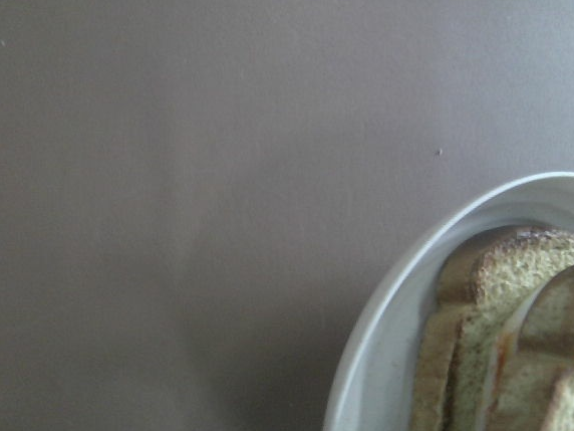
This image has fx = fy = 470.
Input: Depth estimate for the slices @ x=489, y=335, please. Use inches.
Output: 6.2 inches
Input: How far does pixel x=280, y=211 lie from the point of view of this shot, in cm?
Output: 21.0 centimeters
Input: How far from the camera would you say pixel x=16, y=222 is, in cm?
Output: 17.5 centimeters
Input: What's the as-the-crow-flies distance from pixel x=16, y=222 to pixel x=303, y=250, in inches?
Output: 4.6 inches
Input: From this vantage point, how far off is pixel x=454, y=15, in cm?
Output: 24.7 centimeters
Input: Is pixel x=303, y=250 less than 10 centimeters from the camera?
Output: no
